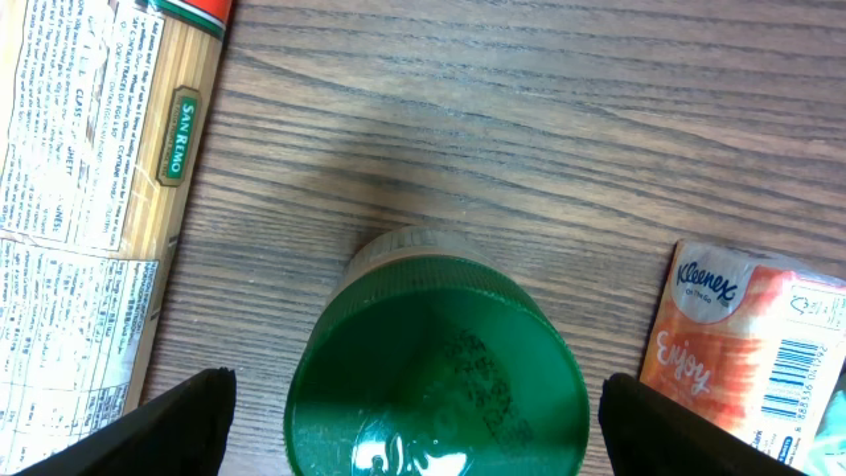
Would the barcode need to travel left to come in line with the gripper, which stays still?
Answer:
yep
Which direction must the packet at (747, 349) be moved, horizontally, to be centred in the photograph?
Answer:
left
